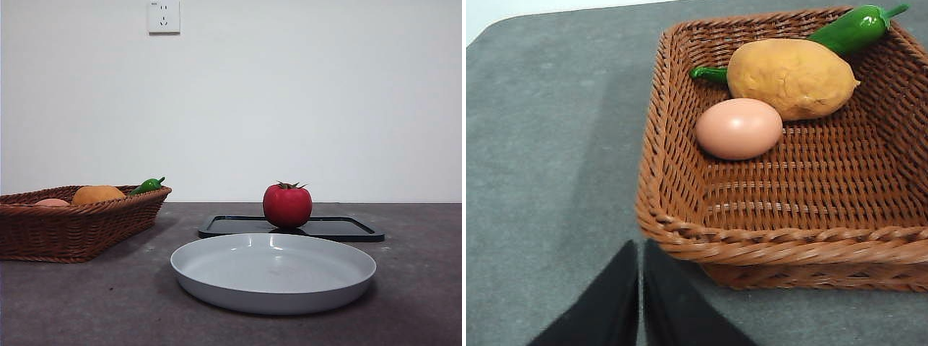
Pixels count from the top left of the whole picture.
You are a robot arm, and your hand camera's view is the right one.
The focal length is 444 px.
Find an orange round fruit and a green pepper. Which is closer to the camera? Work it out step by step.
Orange round fruit: pixel (790, 79), depth ~ 31.8 cm
Green pepper: pixel (851, 30), depth ~ 35.7 cm
Comparison: 31.8 < 35.7
Answer: orange round fruit
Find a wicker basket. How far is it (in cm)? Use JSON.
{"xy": [781, 248], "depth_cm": 18.7}
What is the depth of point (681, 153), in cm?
28.7
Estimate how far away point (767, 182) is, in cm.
29.6
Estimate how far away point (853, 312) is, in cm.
22.5
